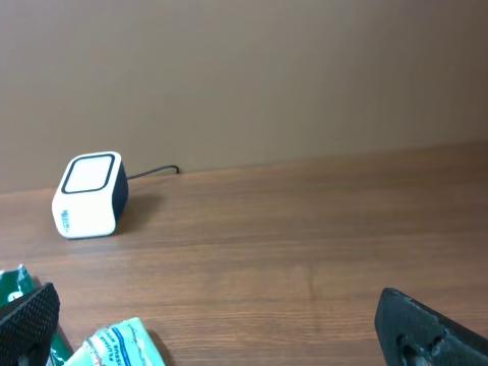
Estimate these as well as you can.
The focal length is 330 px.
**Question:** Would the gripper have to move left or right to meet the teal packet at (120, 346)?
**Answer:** left

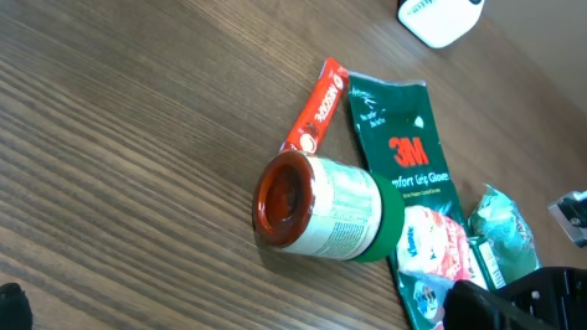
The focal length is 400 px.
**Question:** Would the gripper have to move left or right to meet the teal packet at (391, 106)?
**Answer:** right

